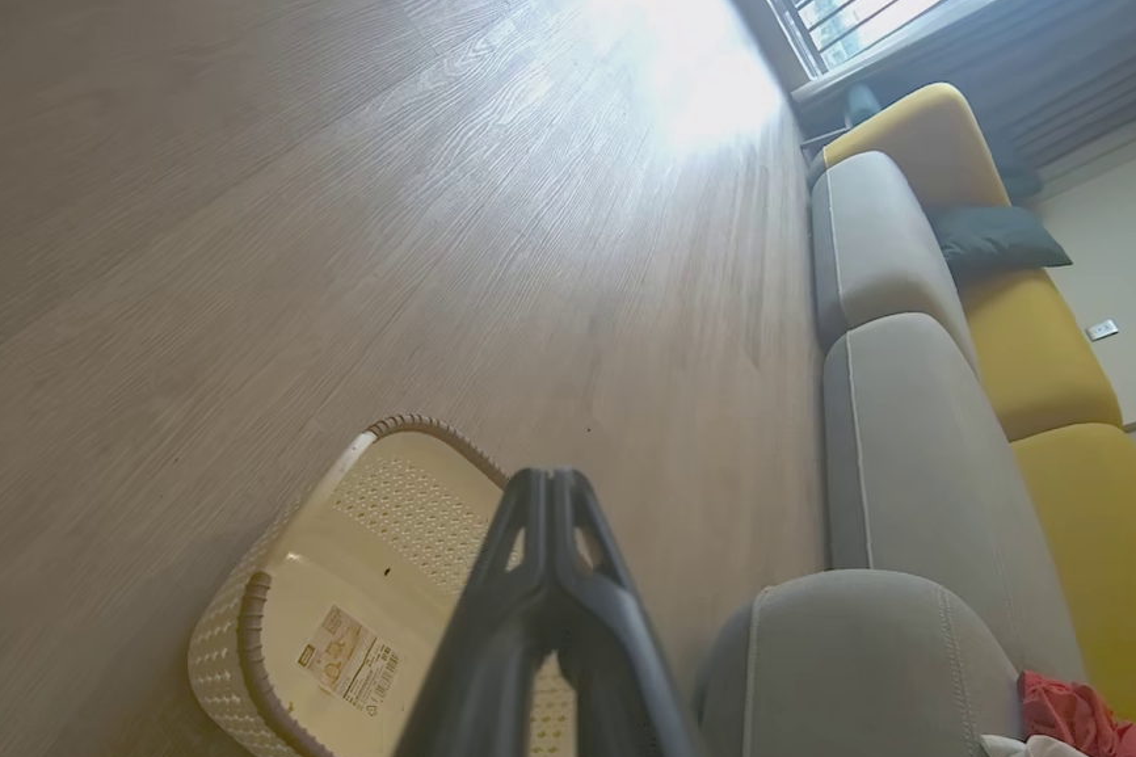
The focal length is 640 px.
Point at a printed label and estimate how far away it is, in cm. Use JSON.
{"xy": [346, 655], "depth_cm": 50.7}
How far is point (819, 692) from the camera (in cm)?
68.1
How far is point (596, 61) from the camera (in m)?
1.445
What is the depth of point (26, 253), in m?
0.453
